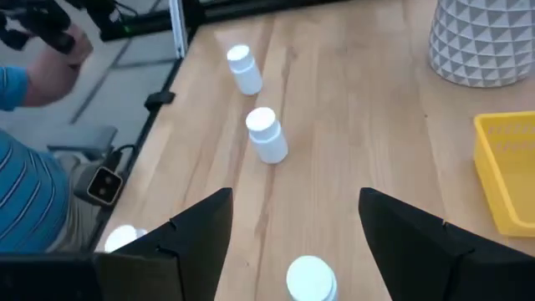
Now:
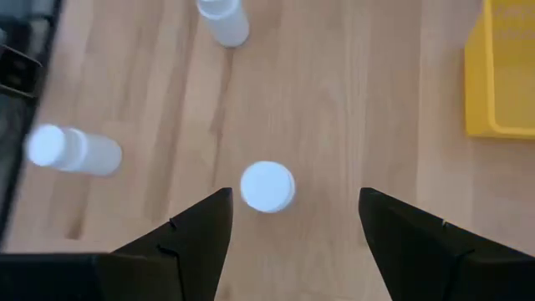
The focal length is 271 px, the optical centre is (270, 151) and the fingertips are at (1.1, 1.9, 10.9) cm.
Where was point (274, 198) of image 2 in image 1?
[317, 292]
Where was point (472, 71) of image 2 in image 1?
[485, 178]
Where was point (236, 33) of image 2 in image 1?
[278, 153]
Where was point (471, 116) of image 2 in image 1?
[497, 217]
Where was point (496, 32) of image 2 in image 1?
[496, 146]
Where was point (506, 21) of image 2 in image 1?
[501, 137]
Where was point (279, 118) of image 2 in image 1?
[317, 221]
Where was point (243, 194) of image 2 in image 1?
[289, 287]
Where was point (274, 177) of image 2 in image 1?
[316, 270]
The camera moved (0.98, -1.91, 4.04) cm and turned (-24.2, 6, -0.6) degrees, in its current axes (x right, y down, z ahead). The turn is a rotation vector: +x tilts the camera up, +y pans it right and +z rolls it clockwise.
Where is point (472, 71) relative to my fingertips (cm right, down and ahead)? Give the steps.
In image 1: (485, 178)
Lens distortion: small
Without the rotation = (485, 178) rotated by (24.2, -6, 0.6) degrees = (451, 65)
Shift in x = 451 - 472 = -21 px
Pixels from centre = 451 - 270 = 181 px
Depth = (focal length * move right - pixels from centre * move ahead) / shift = (271 * 0.98 - 181 * 4.04) / (-21) = (265.58 - 731.24) / (-21) = -465.66 / (-21) = 22.2 cm
Right of the camera: about 16.9 cm
Down from the camera: about -6.6 cm
From the fingertips = (right, down, depth) - fingertips = (16.9, -6.6, 22.2) - (1.1, 1.9, 10.9) = (15.8, -8.5, 11.3) cm
Between the fingers? no
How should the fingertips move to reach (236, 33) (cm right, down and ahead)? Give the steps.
In image 1: (278, 153)
Lens distortion: small
Without the rotation = (278, 153) rotated by (24.2, -6, 0.6) degrees = (249, 31)
Shift in x = 249 - 236 = 13 px
Pixels from centre = 249 - 270 = -21 px
Depth = (focal length * move right - pixels from centre * move ahead) / shift = (271 * 0.98 - (-21) * 4.04) / 13 = (265.58 - (-84.84)) / 13 = 350.42 / 13 = 27.0 cm
Right of the camera = (x - centre x) * depth / focal length = (236 - 270) * 27.0 / 271 = -3.4 cm
Down from the camera = (y - centre y) * depth / focal length = (33 - 151) * 27.0 / 271 = -11.8 cm
From the fingertips = (right, down, depth) - fingertips = (-3.4, -11.8, 27.0) - (1.1, 1.9, 10.9) = (-4.5, -13.7, 16.1) cm
Between the fingers? no
